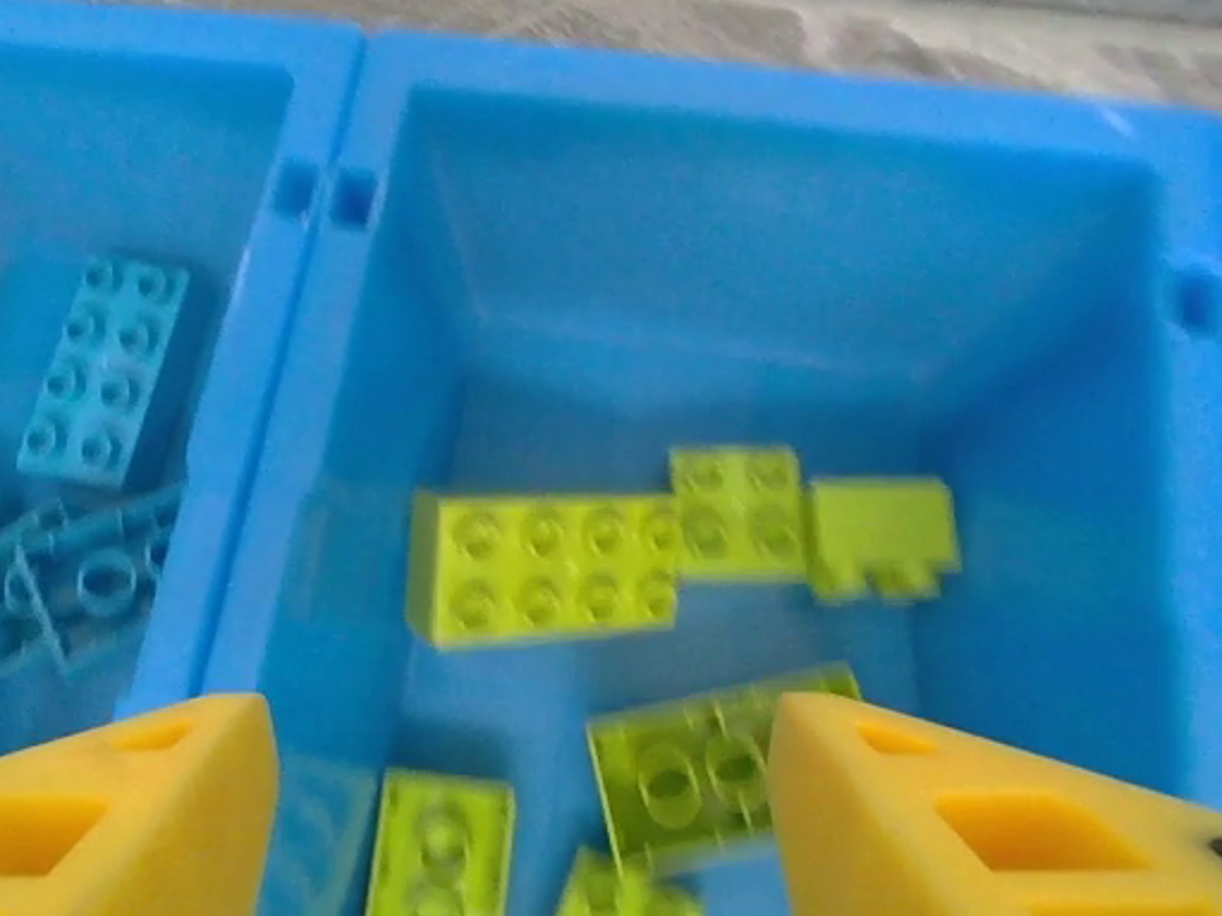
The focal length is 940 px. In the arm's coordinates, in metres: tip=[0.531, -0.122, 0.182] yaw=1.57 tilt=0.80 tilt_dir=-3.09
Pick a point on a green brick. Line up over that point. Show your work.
Green brick: at (677, 764)
Spot straight below the gripper: (552, 745)
Offset right in the picture ≈ 0.030 m
Offset up in the picture ≈ -0.004 m
Picture right, in the arm's axes = (cos(yaw), sin(yaw)) = (cos(1.57), sin(1.57)) = (0.001, 1.000)
Picture up, in the arm's axes = (-sin(yaw), cos(yaw)) = (-1.000, 0.001)
Move = offset right × picture right + offset up × picture up = 0.030 × (0.001, 1.000) + (-0.004) × (-1.000, 0.001) = (0.004, 0.030) m
New position = tip + move = (0.531, -0.122) + (0.004, 0.030) = (0.535, -0.092) m
Length of the move = √(0.004² + 0.030²) = 0.030 m
Already lined up (within 0.02 m)? 0.030 ≥ 0.02, so no
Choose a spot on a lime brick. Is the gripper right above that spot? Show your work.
Lime brick: at (508, 570)
Spot straight below the gripper: (552, 745)
Offset right in the picture ≈ -0.008 m
Offset up in the picture ≈ 0.037 m
Picture right, in the arm's axes = (cos(yaw), sin(yaw)) = (cos(1.57), sin(1.57)) = (0.001, 1.000)
Picture up, in the arm's axes = (-sin(yaw), cos(yaw)) = (-1.000, 0.001)
Move = offset right × picture right + offset up × picture up = -0.008 × (0.001, 1.000) + 0.037 × (-1.000, 0.001) = (-0.037, -0.008) m
New position = tip + move = (0.531, -0.122) + (-0.037, -0.008) = (0.494, -0.130) m
Length of the move = √((-0.037)² + (-0.008)²) = 0.038 m
Lined up (within 0.02 m)? 0.038 ≥ 0.02, so no
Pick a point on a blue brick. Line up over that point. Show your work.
Blue brick: at (115, 386)
Spot straight below the gripper: (552, 745)
Offset right in the picture ≈ -0.117 m
Offset up in the picture ≈ 0.091 m
Picture right, in the arm's axes = (cos(yaw), sin(yaw)) = (cos(1.57), sin(1.57)) = (0.001, 1.000)
Picture up, in the arm's axes = (-sin(yaw), cos(yaw)) = (-1.000, 0.001)
Move = offset right × picture right + offset up × picture up = -0.117 × (0.001, 1.000) + 0.091 × (-1.000, 0.001) = (-0.091, -0.117) m
New position = tip + move = (0.531, -0.122) + (-0.091, -0.117) = (0.440, -0.239) m
Length of the move = √((-0.091)² + (-0.117)²) = 0.148 m
Already lined up (within 0.02 m)? 0.148 ≥ 0.02, so no
